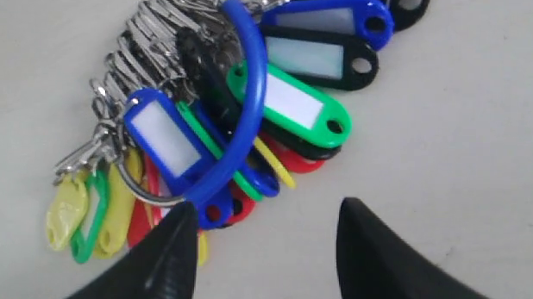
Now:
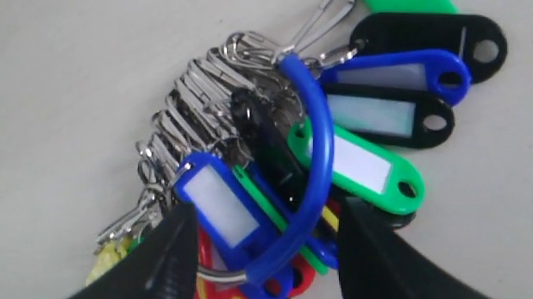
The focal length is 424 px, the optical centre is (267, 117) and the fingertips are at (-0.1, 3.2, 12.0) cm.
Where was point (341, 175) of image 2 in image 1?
[274, 111]
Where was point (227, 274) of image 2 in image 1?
[170, 199]
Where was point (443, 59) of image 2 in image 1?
[369, 5]
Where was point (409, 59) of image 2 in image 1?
[339, 4]
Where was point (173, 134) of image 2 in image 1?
[126, 74]
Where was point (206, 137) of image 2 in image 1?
[157, 77]
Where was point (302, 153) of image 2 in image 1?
[238, 90]
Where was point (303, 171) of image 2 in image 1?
[238, 106]
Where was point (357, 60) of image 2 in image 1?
[294, 4]
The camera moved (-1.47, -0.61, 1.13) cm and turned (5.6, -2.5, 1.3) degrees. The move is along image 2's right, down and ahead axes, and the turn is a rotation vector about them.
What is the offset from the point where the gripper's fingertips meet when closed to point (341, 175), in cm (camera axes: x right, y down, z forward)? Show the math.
In image 1: (274, 111)
Lens distortion: small
Without the rotation = (274, 111) rotated by (-5.6, 2.5, -1.3) degrees = (293, 152)
Shift in x = 293 - 341 = -48 px
Pixels from centre = 293 - 267 = 26 px
Depth = (focal length × move right - pixels from centre × move ahead) / shift = (424 × (-1.47) - 26 × 1.13) / (-48) = (-623.28 - 29.38) / (-48) = -652.66 / (-48) = 13.6 cm
Right of the camera = (x - centre x) × depth / focal length = (341 - 267) × 13.6 / 424 = 2.4 cm
Down from the camera = (y - centre y) × depth / focal length = (175 - 117) × 13.6 / 424 = 1.9 cm
From the fingertips = (right, down, depth) - fingertips = (2.4, 1.9, 13.6) - (-0.1, 3.2, 12.0) = (2.5, -1.3, 1.6) cm
Between the fingers? no
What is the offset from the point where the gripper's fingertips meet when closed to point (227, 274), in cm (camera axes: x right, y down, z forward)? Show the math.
In image 1: (170, 199)
Lens distortion: small
Without the rotation = (170, 199) rotated by (-5.6, 2.5, -1.3) degrees = (190, 244)
Shift in x = 190 - 227 = -37 px
Pixels from centre = 190 - 267 = -77 px
Depth = (focal length × move right - pixels from centre × move ahead) / shift = (424 × (-1.47) - (-77) × 1.13) / (-37) = (-623.28 - (-87.01)) / (-37) = -536.27 / (-37) = 14.5 cm
Right of the camera = (x - centre x) × depth / focal length = (227 - 267) × 14.5 / 424 = -1.4 cm
Down from the camera = (y - centre y) × depth / focal length = (274 - 117) × 14.5 / 424 = 5.4 cm
From the fingertips = (right, down, depth) - fingertips = (-1.4, 5.4, 14.5) - (-0.1, 3.2, 12.0) = (-1.3, 2.2, 2.5) cm
Between the fingers? no
